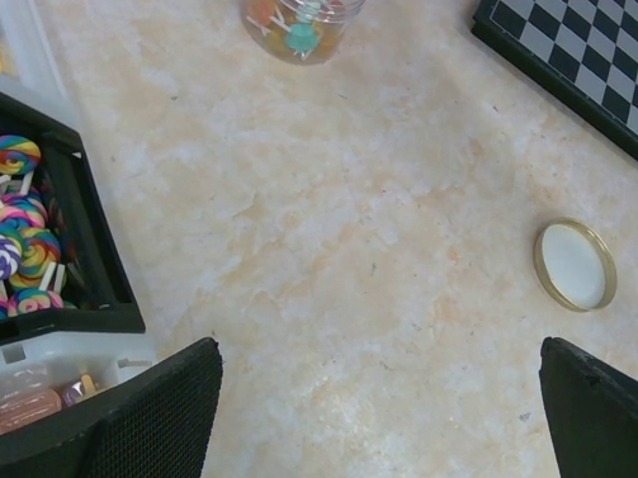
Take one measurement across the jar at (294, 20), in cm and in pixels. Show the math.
True size ~ 8.0 cm
Edge pixels: (244, 20), (350, 20)
Size in the image = 350 - 244 = 106 px
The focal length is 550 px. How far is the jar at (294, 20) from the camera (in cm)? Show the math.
Distance from the camera = focal length * true size / size in the image = 550 * 8.0 / 106 = 41.5 cm
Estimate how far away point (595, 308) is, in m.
0.47
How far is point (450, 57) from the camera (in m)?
0.51
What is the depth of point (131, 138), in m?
0.34
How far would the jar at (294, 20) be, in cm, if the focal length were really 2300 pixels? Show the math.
Distance from the camera = focal length * true size / size in the image = 2300 * 8.0 / 106 = 173.6 cm
